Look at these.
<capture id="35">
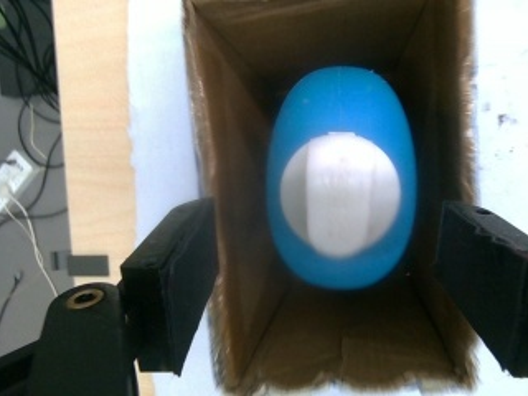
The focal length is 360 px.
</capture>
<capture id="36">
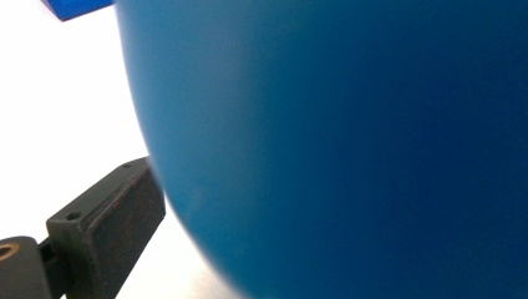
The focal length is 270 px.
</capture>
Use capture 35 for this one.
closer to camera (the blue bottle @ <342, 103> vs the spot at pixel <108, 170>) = blue bottle @ <342, 103>
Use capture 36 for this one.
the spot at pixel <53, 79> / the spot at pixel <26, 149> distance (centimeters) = 9
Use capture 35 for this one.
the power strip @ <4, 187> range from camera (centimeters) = 120
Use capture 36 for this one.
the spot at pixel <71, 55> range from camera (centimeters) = 29
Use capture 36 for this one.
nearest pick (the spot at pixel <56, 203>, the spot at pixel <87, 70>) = spot at pixel <56, 203>
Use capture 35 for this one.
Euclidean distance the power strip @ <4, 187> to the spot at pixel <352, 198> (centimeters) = 140
